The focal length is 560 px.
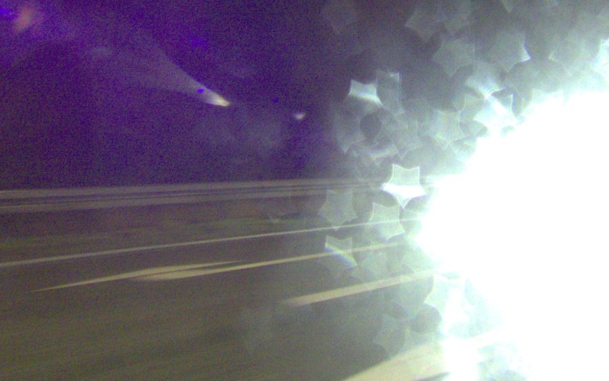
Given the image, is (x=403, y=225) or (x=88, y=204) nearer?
(x=88, y=204)

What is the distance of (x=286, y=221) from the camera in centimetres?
976

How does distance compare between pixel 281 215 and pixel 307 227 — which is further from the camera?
pixel 281 215

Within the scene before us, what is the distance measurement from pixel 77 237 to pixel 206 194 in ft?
6.60

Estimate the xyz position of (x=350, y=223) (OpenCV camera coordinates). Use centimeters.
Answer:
(84, 57, 1017)

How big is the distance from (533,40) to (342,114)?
1135cm

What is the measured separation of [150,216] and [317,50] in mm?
7514

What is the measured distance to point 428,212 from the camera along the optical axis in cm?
1168

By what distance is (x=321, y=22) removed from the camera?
17273 millimetres

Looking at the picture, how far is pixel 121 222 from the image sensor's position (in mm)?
9297

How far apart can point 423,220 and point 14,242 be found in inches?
280

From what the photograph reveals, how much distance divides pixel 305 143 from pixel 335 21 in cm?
357

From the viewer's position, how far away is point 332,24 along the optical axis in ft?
49.3

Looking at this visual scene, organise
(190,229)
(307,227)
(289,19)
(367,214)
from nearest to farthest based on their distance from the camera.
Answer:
(190,229), (307,227), (367,214), (289,19)

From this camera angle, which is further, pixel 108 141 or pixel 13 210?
pixel 108 141

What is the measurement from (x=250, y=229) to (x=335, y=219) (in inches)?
76.0

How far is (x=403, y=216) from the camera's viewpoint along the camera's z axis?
36.8 ft

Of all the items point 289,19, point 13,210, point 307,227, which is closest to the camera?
point 13,210

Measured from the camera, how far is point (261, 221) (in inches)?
377

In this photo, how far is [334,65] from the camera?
1702 centimetres

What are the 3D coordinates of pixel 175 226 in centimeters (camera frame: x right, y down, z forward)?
(-198, 52, 880)

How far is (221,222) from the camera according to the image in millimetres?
9342

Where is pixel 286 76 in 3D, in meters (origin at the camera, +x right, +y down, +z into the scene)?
(-0.58, -3.57, 18.01)
